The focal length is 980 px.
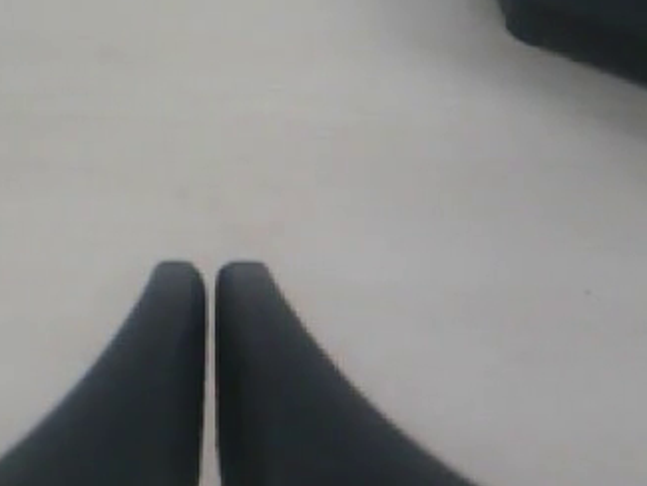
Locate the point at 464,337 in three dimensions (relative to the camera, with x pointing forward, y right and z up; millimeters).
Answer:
(369, 50, -33)

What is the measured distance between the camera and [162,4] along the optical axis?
1.788ft

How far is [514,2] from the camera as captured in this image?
51.8 cm

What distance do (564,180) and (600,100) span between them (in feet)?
0.231

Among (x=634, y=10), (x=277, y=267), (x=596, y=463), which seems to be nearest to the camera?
(x=596, y=463)

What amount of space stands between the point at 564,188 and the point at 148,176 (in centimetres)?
17.9

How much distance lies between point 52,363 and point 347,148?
0.170 metres

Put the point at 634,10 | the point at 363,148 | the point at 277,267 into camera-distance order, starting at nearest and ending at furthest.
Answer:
1. the point at 277,267
2. the point at 363,148
3. the point at 634,10

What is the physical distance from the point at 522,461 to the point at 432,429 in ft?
0.093

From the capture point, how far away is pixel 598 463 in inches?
13.07

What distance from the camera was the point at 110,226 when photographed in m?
0.404

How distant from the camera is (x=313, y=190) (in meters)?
0.424

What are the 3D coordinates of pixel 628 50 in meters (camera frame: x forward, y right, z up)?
(0.495, 0.149, 0.095)

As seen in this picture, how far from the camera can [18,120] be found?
45.4 cm

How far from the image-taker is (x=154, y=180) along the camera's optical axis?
1.400ft

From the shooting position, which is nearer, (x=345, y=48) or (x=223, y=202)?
(x=223, y=202)

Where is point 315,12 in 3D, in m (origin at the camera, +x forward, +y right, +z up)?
(0.543, -0.004, 0.129)

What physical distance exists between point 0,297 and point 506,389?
18.7cm

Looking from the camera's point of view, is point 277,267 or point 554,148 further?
point 554,148

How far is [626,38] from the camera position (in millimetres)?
493

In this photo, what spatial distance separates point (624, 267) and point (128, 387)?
0.340 m

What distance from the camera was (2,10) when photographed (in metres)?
0.533

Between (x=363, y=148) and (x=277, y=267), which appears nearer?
(x=277, y=267)
